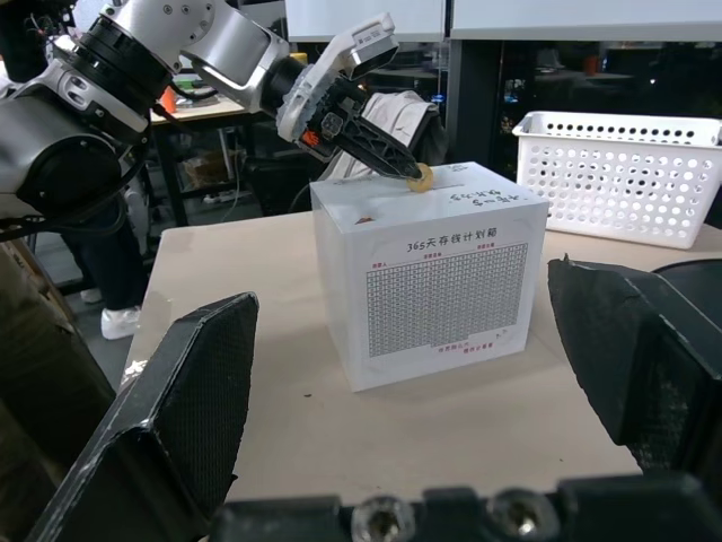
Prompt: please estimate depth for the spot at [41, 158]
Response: about 26.3 cm

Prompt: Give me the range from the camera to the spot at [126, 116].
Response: about 29.6 cm

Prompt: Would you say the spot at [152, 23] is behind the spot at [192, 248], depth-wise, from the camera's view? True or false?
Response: false

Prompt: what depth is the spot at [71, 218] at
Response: about 30.0 cm

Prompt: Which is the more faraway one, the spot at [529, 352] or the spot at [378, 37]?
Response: the spot at [529, 352]

